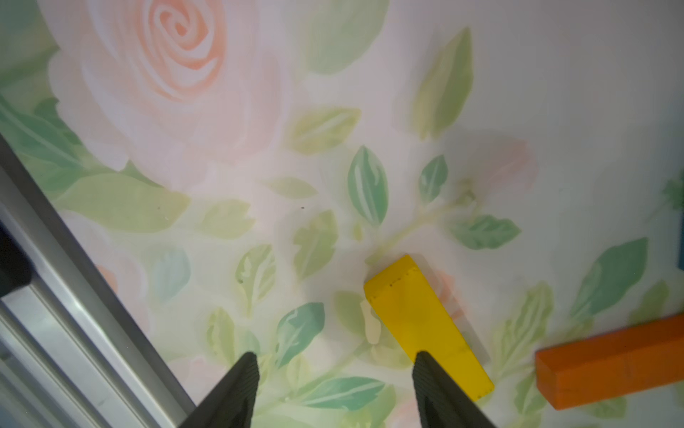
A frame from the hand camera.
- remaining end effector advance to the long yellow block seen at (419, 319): 3.1 centimeters
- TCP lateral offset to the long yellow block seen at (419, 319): Right: 4.3 centimeters
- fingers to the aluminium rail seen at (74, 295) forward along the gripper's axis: 3.7 centimeters
